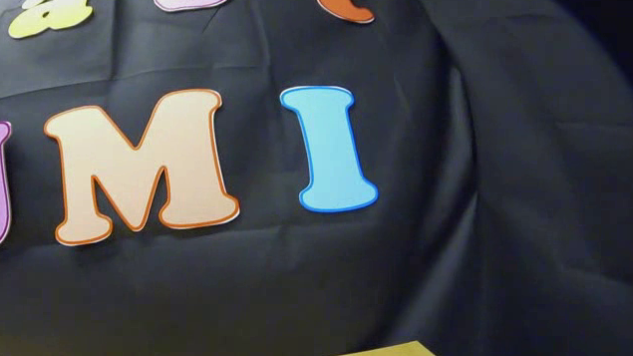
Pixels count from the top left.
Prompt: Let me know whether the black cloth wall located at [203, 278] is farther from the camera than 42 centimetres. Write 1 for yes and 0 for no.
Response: 1

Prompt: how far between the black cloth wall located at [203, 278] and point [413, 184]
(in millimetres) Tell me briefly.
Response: Straight-line distance, the black cloth wall located at [203, 278] to point [413, 184]: 509 millimetres.

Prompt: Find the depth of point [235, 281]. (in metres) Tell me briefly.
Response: The camera is separated from point [235, 281] by 0.556 metres.

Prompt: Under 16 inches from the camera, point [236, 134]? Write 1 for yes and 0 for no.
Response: 0

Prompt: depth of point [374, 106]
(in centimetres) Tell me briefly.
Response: The camera is separated from point [374, 106] by 72.2 centimetres.

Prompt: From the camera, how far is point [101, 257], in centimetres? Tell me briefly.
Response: The estimated depth of point [101, 257] from the camera is 47.4 centimetres.

